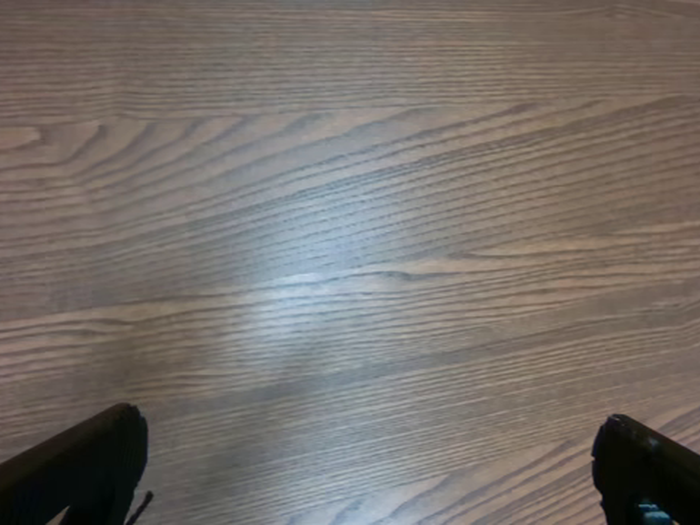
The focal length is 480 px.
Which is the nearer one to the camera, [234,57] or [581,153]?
[234,57]

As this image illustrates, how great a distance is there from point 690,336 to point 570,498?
0.605 feet

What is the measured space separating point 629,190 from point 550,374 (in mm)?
182

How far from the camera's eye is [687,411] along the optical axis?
1.325 feet

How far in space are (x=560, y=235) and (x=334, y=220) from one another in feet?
0.64

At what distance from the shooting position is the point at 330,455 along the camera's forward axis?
33.6 centimetres

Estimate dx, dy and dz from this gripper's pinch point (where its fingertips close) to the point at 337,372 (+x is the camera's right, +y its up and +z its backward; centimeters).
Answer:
(-1.2, -4.5, -24.8)

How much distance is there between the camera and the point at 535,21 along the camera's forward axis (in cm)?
40.8

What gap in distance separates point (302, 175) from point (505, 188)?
167 mm

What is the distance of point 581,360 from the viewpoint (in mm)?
386

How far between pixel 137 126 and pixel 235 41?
9.4cm

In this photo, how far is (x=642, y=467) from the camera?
77 millimetres

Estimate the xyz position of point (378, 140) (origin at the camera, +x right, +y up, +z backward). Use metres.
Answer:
(0.022, 0.094, -0.366)

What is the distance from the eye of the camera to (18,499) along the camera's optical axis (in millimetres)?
65

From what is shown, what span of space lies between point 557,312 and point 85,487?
0.38 metres

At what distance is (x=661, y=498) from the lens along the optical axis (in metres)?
0.07

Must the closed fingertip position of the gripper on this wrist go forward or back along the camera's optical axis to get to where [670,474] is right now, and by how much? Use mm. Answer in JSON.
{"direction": "back", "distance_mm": 25}

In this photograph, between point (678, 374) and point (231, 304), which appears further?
point (678, 374)

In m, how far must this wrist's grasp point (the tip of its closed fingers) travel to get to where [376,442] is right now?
0.27

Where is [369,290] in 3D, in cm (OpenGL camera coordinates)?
(1.5, -2.1, -35.3)

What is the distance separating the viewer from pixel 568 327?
386 millimetres

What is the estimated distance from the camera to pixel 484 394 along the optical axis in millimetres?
365

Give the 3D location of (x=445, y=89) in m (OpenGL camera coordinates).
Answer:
(0.078, 0.141, -0.382)

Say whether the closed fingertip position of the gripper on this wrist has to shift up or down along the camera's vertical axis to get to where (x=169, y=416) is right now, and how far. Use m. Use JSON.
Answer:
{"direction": "down", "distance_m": 0.068}

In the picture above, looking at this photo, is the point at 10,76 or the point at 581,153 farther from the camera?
the point at 581,153
